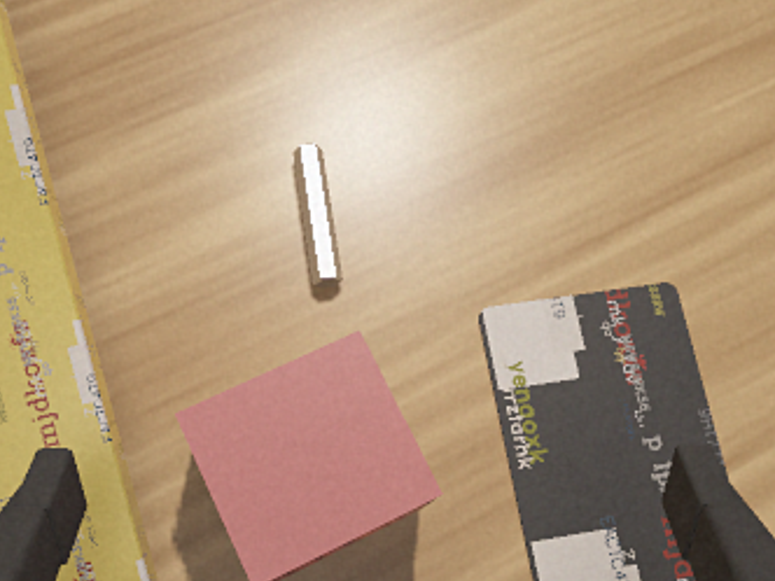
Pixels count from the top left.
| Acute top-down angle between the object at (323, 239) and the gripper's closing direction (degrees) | 81 |
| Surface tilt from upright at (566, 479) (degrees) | 90 |
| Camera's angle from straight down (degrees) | 20 |
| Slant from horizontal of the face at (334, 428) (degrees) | 0 |
